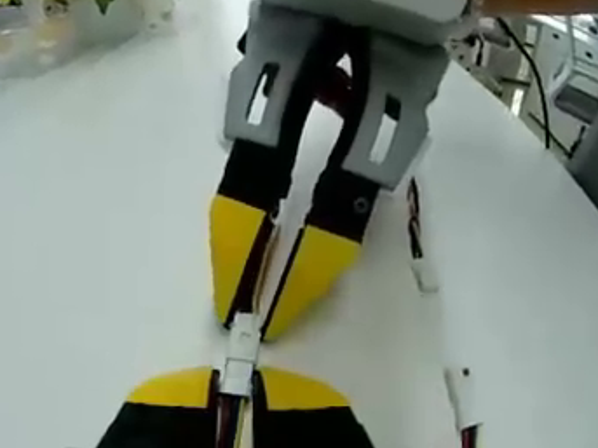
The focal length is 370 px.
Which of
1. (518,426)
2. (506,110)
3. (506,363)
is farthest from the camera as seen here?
(506,110)

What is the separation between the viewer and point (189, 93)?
0.324 metres

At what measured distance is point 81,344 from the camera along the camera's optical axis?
0.417 ft

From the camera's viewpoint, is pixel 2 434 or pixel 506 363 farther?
pixel 506 363

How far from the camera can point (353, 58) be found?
0.148m

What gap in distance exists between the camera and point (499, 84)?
276.1cm

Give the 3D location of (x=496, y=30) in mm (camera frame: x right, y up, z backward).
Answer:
(1652, 1477, -2347)

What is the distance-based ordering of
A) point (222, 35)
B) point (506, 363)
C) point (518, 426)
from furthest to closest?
point (222, 35) > point (506, 363) > point (518, 426)

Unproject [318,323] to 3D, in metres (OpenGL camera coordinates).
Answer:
(0.009, -0.041, -0.148)

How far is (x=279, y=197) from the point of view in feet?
0.446

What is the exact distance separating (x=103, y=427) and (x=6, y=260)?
0.380 feet

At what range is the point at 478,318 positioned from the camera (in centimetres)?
15.2

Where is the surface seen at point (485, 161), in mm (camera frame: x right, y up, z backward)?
(148, 46, -259)

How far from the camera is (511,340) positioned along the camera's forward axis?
14.3 cm

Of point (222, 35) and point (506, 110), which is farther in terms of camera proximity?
point (222, 35)

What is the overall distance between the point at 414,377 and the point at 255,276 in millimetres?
76

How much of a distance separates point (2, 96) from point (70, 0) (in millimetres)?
191

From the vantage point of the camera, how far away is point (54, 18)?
0.411 m

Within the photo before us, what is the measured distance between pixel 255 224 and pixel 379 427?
3.45 inches

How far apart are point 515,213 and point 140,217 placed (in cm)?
23.1

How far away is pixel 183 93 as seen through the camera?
0.324m

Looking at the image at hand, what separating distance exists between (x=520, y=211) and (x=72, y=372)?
26.3cm

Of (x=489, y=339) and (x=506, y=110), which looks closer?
(x=489, y=339)
